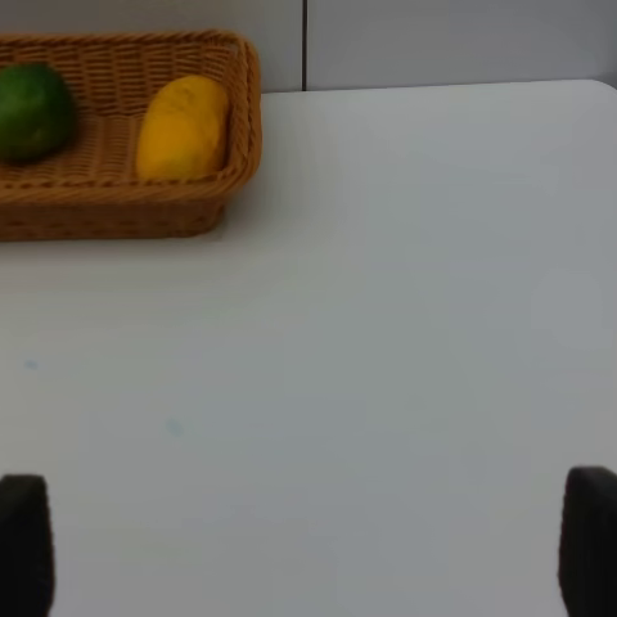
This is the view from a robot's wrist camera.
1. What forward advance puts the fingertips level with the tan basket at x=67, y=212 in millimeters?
389 mm
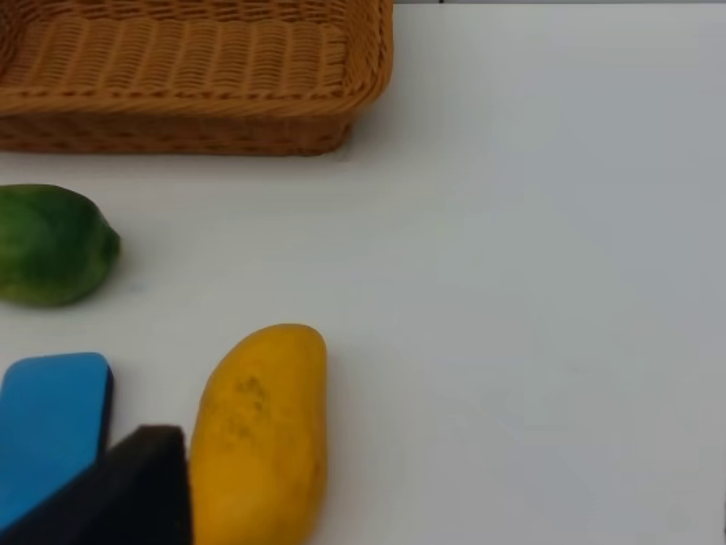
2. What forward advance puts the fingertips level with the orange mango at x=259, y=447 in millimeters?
193 mm
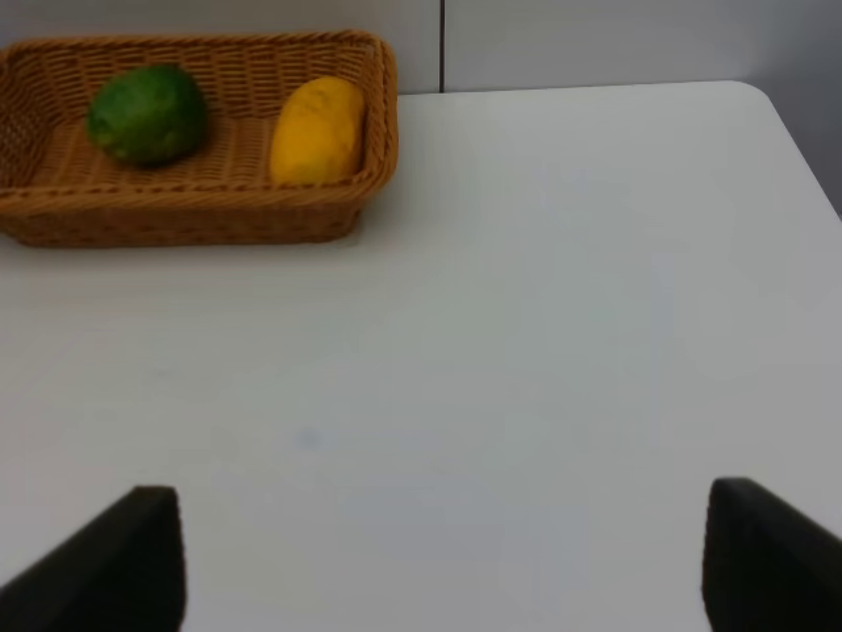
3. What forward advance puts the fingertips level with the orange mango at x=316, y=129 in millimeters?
426 mm
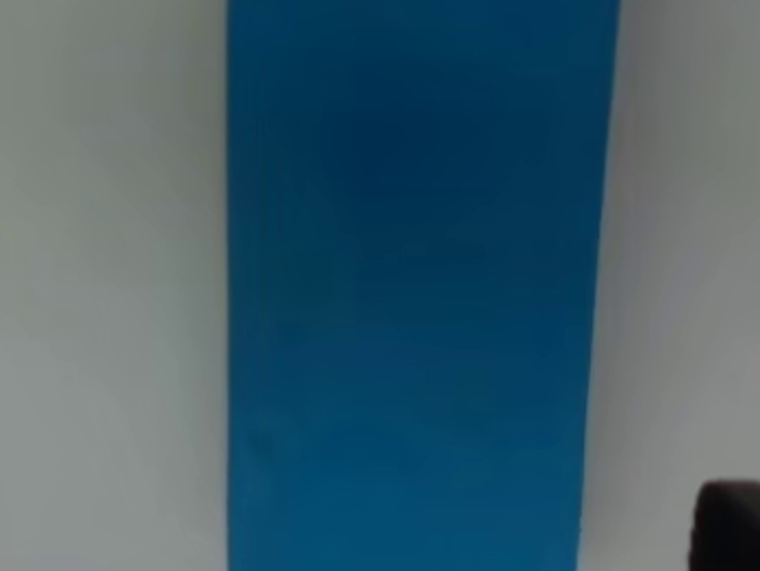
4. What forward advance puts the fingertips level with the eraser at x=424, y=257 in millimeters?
62 mm
